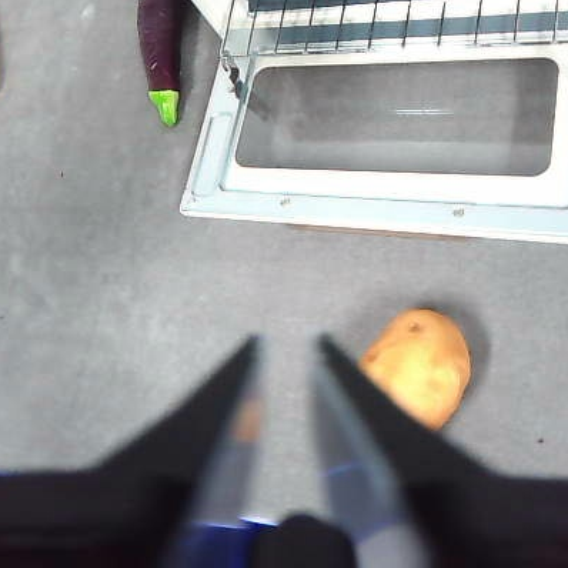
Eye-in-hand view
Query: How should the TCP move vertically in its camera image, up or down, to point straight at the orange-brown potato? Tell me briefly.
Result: Down, in the camera frame.
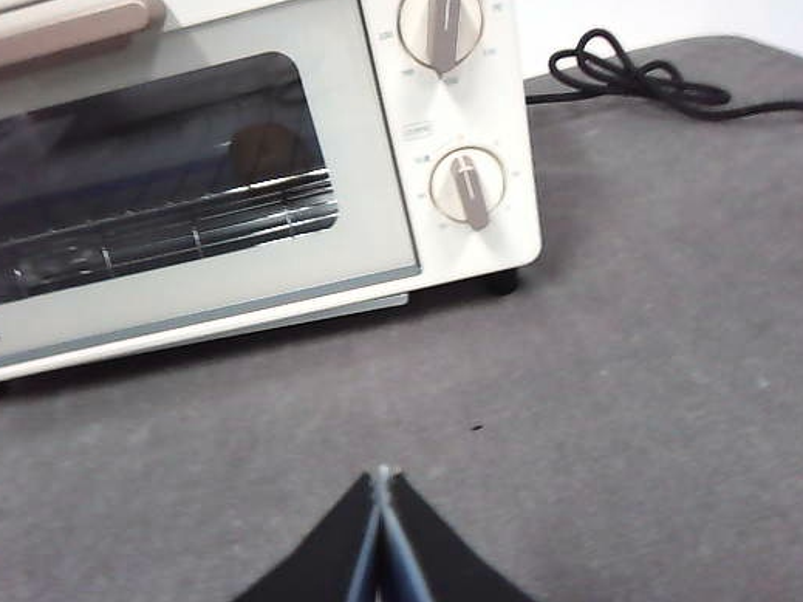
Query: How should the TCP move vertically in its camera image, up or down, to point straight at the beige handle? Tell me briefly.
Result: Up, in the camera frame.
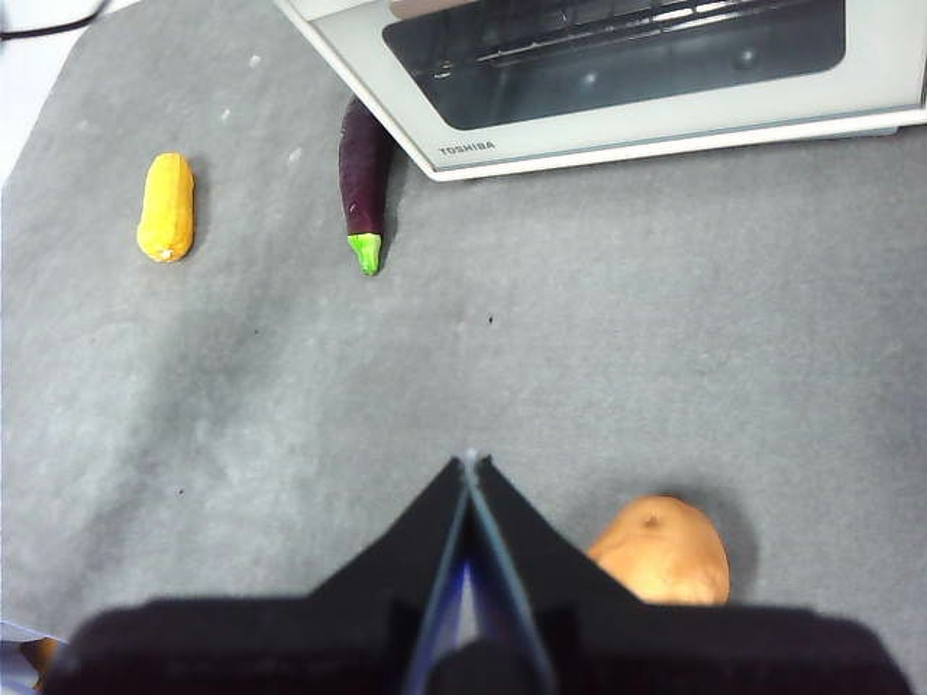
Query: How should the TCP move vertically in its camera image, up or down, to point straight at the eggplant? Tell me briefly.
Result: Up, in the camera frame.
